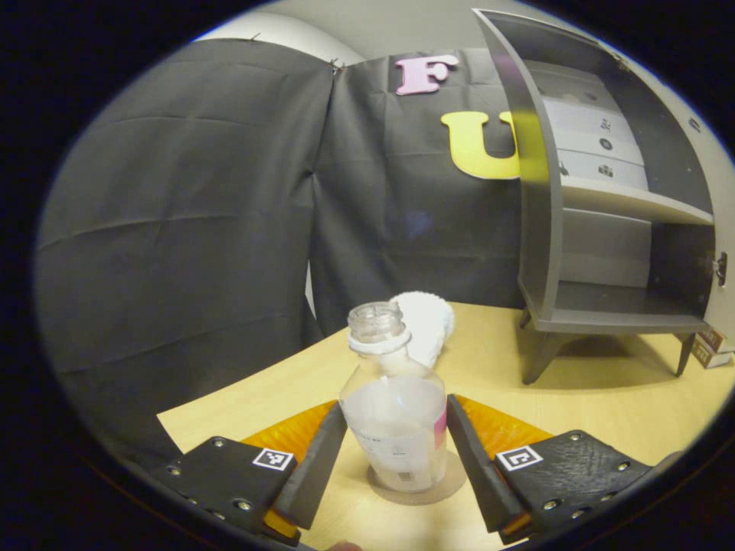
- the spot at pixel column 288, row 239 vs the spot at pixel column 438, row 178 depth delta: 17 centimetres
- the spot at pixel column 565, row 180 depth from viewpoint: 21 centimetres
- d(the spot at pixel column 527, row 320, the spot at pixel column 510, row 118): 74 centimetres
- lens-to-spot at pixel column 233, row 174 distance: 66 centimetres
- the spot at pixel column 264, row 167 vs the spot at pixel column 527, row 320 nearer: The spot at pixel column 527, row 320
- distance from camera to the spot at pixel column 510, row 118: 55 centimetres
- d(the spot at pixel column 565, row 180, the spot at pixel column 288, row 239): 86 centimetres
